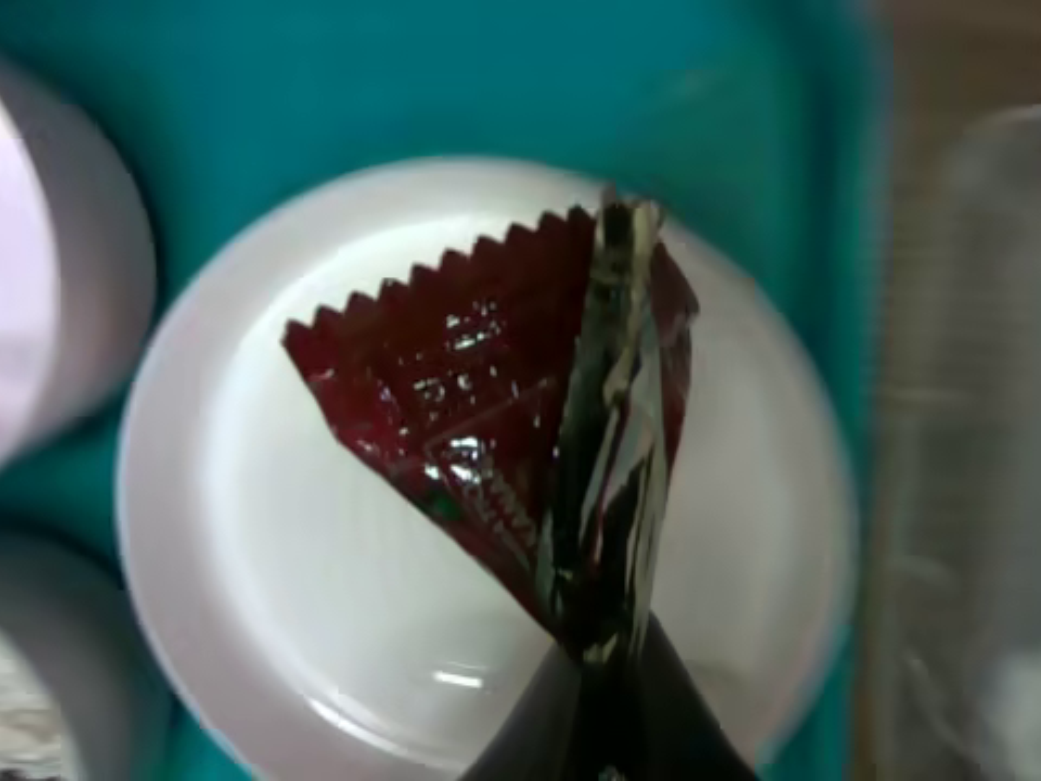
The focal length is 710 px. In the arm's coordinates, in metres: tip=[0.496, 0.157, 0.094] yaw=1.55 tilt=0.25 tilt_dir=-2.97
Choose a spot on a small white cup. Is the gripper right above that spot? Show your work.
Small white cup: pixel (16, 148)
Where the gripper would land: (628, 456)
Error right in the picture ≈ -0.122 m
Error up in the picture ≈ 0.071 m
Picture right, in the arm's axes = (cos(yaw), sin(yaw)) = (cos(1.55), sin(1.55)) = (0.021, 1.000)
Picture up, in the arm's axes = (-sin(yaw), cos(yaw)) = (-1.000, 0.021)
Move = error right × picture right + error up × picture up = -0.122 × (0.021, 1.000) + 0.071 × (-1.000, 0.021) = (-0.074, -0.121) m
Goal = tip + move = (0.496, 0.157) + (-0.074, -0.121) = (0.422, 0.036) m
Distance to move = √((-0.074)² + (-0.121)²) = 0.142 m
Lined up (within 0.02 m)? 0.142 ≥ 0.02, so no
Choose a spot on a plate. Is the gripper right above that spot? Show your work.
Plate: pixel (348, 647)
Where the gripper would land: (628, 456)
Error right in the picture ≈ -0.081 m
Error up in the picture ≈ -0.060 m
Picture right, in the arm's axes = (cos(yaw), sin(yaw)) = (cos(1.55), sin(1.55)) = (0.021, 1.000)
Picture up, in the arm's axes = (-sin(yaw), cos(yaw)) = (-1.000, 0.021)
Move = error right × picture right + error up × picture up = -0.081 × (0.021, 1.000) + (-0.060) × (-1.000, 0.021) = (0.058, -0.082) m
Goal = tip + move = (0.496, 0.157) + (0.058, -0.082) = (0.554, 0.075) m
Distance to move = √(0.058² + (-0.082)²) = 0.100 m
Lined up (within 0.02 m)? 0.100 ≥ 0.02, so no
